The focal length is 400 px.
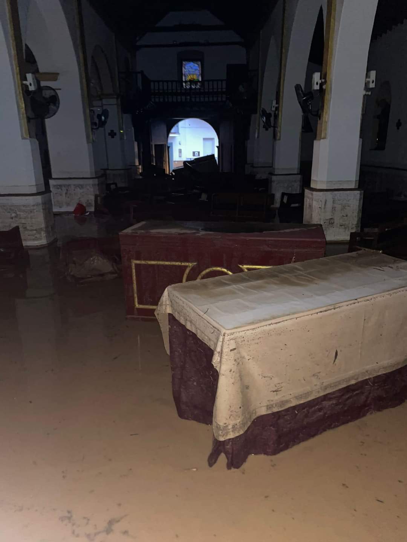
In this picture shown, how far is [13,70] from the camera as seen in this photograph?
6.47 meters

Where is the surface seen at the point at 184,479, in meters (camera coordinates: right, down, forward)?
(-0.10, 1.15, 2.20)

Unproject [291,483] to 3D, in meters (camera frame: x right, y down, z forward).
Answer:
(0.48, 1.15, 2.17)

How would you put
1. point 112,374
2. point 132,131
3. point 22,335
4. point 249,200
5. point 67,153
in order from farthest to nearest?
point 132,131, point 67,153, point 249,200, point 22,335, point 112,374

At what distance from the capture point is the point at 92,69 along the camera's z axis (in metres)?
13.4

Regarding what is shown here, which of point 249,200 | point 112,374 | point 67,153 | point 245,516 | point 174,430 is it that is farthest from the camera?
point 67,153

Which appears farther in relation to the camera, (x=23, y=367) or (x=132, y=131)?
(x=132, y=131)

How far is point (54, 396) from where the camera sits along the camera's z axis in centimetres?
296

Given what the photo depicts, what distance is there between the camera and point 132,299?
4125 mm

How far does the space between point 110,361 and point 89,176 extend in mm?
8002

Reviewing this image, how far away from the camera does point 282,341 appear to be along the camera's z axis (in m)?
2.15

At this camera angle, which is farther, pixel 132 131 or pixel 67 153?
pixel 132 131

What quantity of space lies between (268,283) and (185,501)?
4.47 ft

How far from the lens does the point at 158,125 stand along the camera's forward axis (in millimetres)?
21375

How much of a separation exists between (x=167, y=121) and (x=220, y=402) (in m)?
21.9

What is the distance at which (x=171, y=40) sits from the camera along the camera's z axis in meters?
18.8

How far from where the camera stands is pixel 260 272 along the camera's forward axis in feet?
9.68

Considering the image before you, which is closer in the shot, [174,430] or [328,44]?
[174,430]

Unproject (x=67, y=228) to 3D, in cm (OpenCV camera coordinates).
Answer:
(-293, -91, 866)

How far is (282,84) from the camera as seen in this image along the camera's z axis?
9.47 metres

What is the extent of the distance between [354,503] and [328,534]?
25 cm

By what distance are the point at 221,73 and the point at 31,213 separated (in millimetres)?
15471

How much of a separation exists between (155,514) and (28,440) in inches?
39.8
